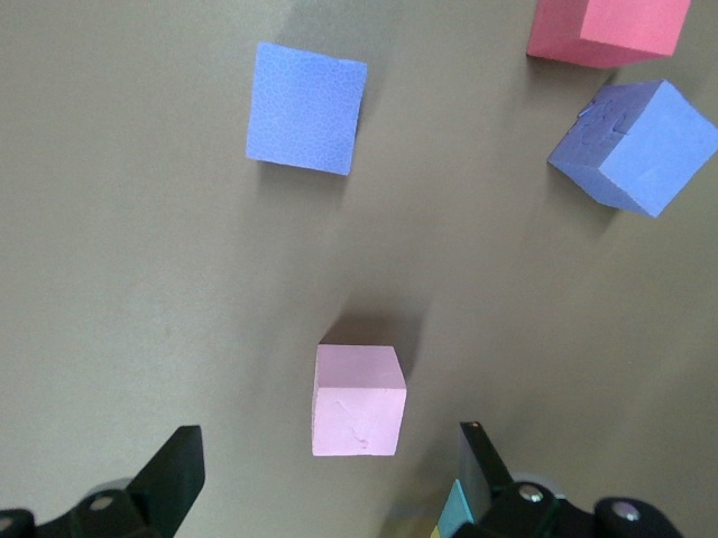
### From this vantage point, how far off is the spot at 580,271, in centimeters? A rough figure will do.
Approximately 35 centimeters.

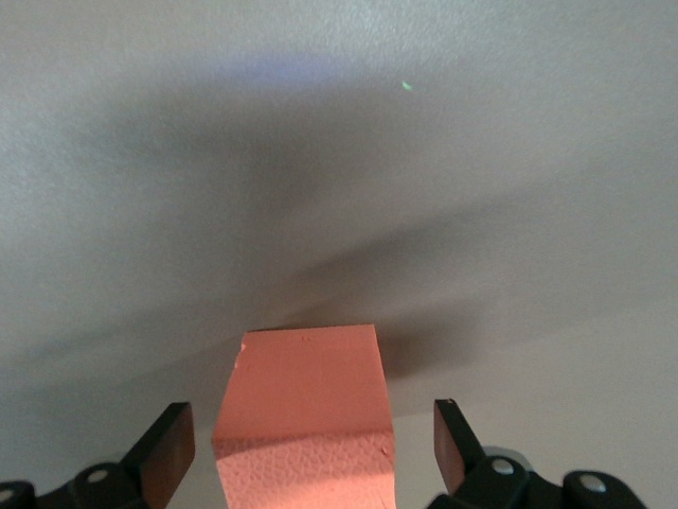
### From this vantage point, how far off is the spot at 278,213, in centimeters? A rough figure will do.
Approximately 16 centimeters.

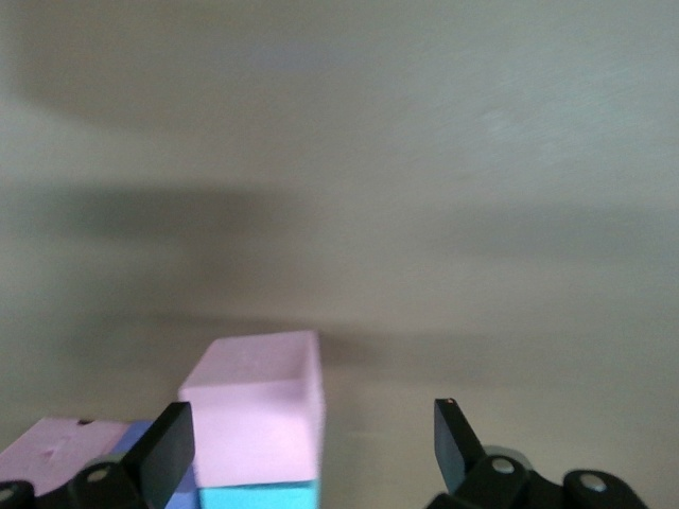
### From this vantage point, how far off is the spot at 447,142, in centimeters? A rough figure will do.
Approximately 23 centimeters.

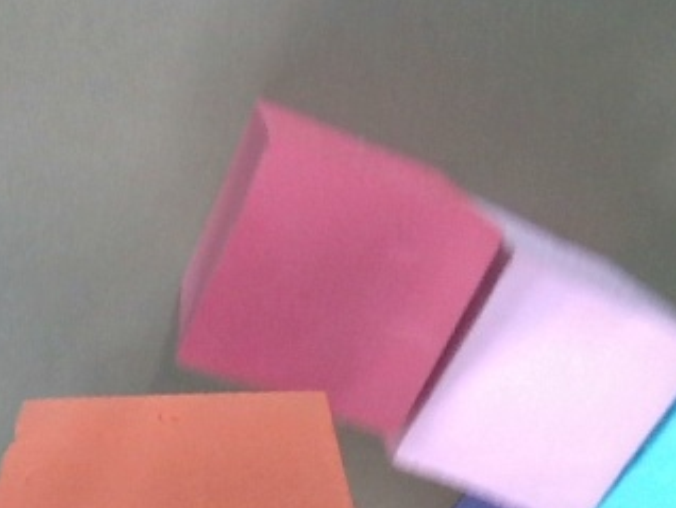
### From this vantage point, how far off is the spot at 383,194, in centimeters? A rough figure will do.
Approximately 19 centimeters.

